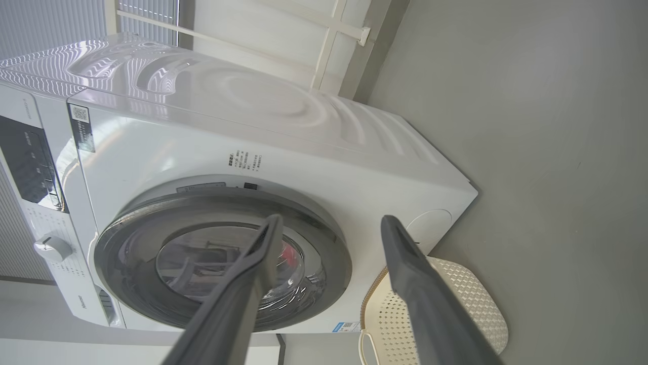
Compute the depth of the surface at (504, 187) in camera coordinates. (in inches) 18.3 inches
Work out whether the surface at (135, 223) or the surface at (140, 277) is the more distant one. the surface at (140, 277)
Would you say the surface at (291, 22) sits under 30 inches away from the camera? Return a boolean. false
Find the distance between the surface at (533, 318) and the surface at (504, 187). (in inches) 9.0 inches
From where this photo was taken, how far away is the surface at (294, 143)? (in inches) 15.3 inches
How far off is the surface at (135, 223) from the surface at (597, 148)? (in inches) 26.6 inches
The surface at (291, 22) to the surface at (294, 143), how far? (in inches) 37.9 inches
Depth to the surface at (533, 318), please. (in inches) 15.0 inches
